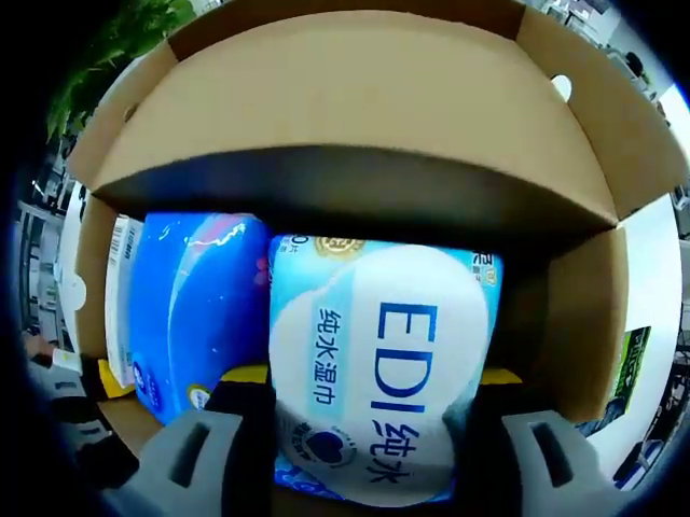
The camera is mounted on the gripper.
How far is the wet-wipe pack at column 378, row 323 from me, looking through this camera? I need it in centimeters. 6.6 centimeters
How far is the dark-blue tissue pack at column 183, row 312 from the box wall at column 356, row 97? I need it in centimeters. 9.7 centimeters
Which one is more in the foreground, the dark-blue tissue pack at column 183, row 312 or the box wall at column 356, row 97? The box wall
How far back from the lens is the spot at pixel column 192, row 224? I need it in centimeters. 7.9 centimeters
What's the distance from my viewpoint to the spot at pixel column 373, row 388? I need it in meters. 0.064 meters
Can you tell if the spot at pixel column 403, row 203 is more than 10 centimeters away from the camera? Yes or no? No
